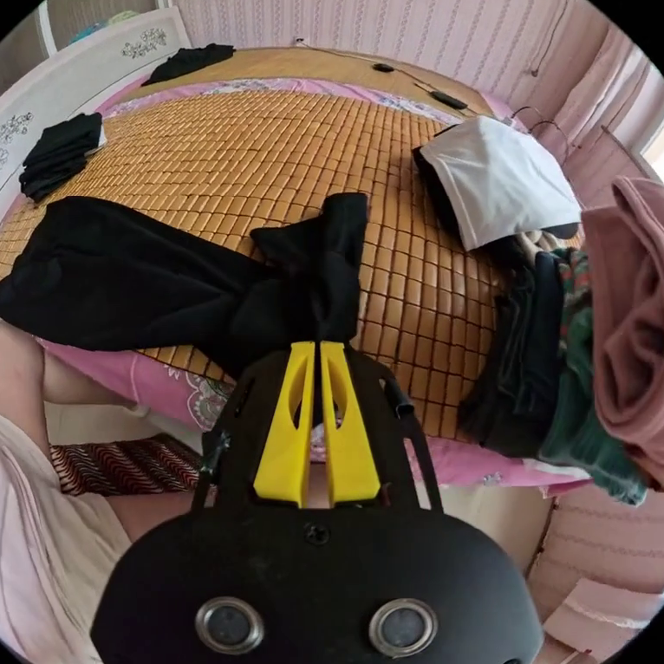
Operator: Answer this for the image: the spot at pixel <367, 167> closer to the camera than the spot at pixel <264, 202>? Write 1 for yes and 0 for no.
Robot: 0
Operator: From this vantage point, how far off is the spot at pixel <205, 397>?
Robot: 248 mm
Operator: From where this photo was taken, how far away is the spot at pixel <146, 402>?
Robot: 259 mm
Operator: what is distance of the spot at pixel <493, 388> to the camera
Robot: 247 mm
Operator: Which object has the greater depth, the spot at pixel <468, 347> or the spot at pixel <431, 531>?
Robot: the spot at pixel <468, 347>
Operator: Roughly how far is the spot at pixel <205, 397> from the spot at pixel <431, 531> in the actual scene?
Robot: 268 mm
